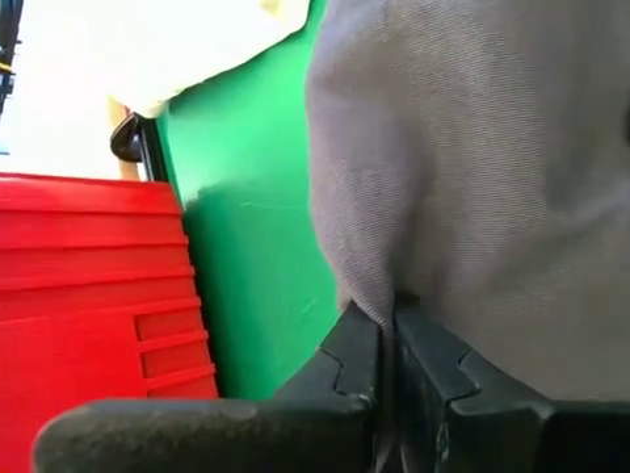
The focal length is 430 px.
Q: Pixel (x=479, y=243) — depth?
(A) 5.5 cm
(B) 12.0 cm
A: (B)
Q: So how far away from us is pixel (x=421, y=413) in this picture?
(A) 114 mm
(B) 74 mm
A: (B)
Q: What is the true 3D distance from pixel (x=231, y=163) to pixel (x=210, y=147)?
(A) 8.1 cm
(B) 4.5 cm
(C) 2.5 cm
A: (B)
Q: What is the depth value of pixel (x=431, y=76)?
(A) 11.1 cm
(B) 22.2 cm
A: (A)
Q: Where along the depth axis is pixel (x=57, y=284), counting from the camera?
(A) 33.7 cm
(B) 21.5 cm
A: (A)
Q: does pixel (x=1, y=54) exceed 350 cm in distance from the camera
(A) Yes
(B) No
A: (B)
